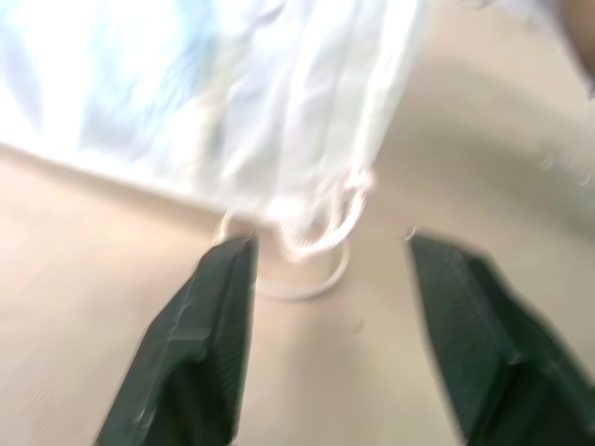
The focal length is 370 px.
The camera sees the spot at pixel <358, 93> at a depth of 3.7 inches.
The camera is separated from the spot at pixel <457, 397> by 2.8 inches.
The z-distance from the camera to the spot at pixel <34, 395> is 3.5 inches.
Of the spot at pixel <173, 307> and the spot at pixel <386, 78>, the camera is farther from the spot at pixel <386, 78>.
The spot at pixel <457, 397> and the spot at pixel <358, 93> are 2.9 inches apart.
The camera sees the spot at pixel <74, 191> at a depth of 5.3 inches.
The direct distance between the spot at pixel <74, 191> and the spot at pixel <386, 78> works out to 4.6 inches.
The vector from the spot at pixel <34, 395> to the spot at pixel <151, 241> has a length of 2.2 inches.
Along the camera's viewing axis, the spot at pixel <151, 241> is 5.1 inches out.
